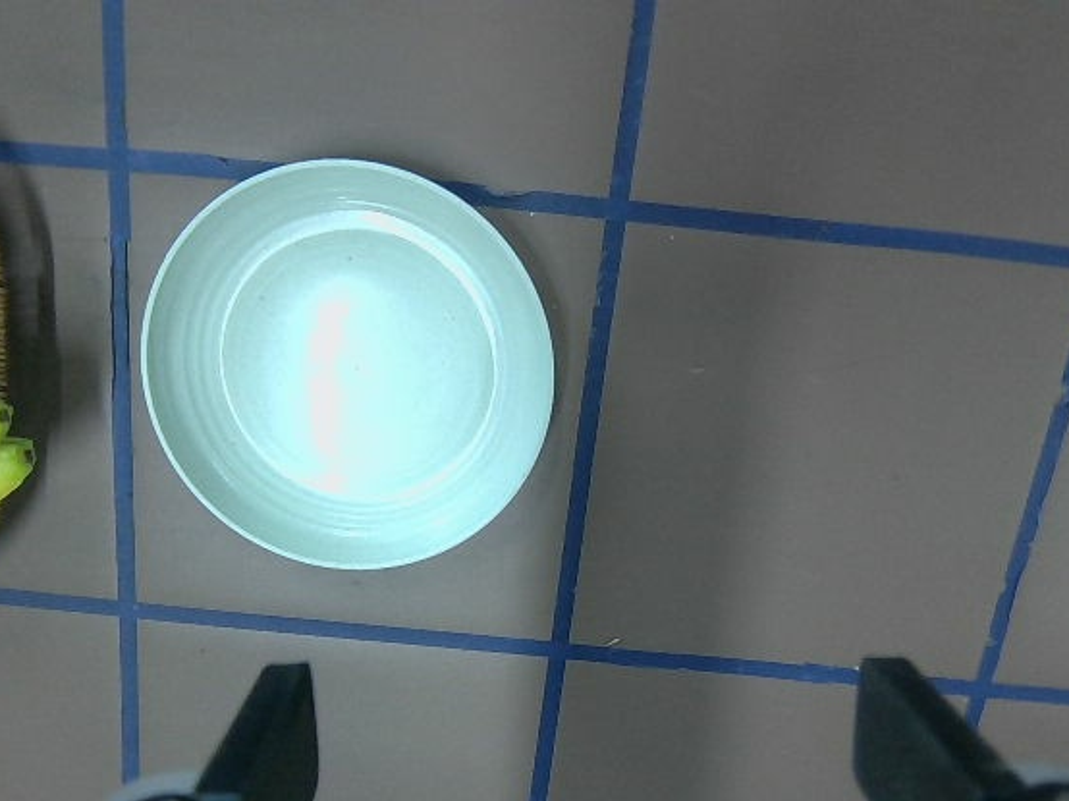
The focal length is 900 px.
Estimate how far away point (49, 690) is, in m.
0.51
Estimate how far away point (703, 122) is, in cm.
41.6
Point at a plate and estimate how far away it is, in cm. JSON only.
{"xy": [348, 363], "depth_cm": 44.3}
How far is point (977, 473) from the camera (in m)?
0.47
